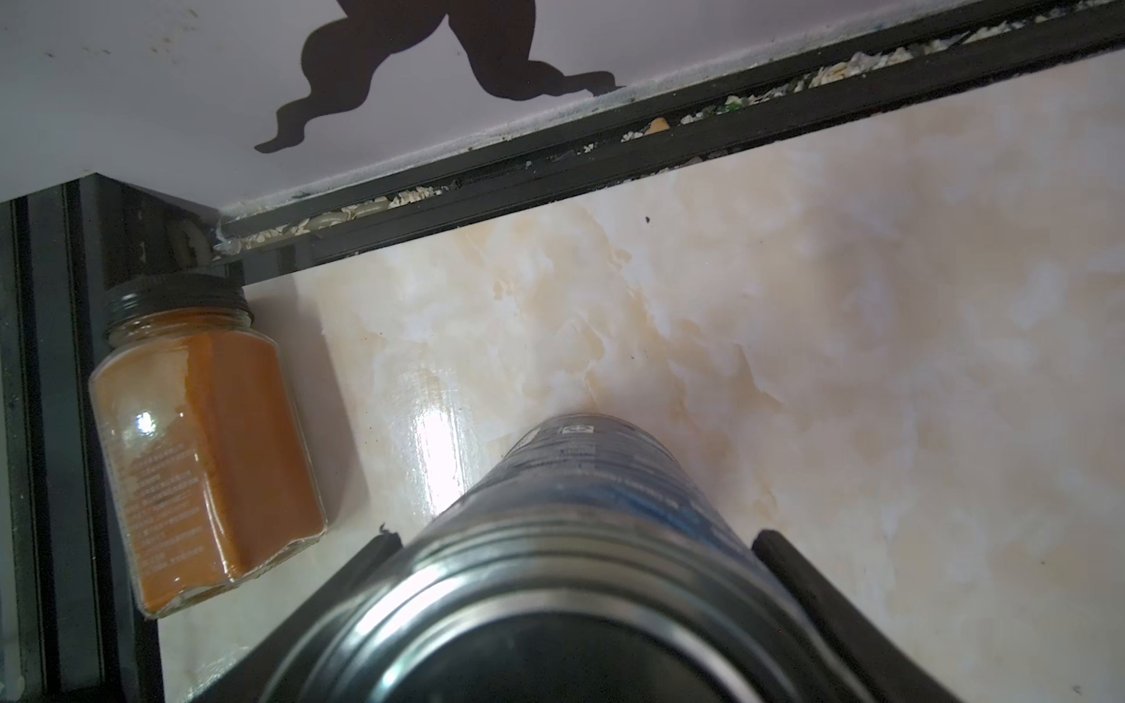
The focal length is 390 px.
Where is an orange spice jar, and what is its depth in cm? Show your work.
Location: (217, 501)
Endpoints: (165, 275), (236, 584)
Span in the image = sqrt((236 - 165)**2 + (584 - 275)**2) = 317 px
Physical span ~ 10.4 cm
Distance = focal length * physical span / span in the image = 390 * 10.4 / 317 = 12.8 cm
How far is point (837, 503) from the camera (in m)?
0.148
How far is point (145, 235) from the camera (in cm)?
20.3
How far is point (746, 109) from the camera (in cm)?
20.6
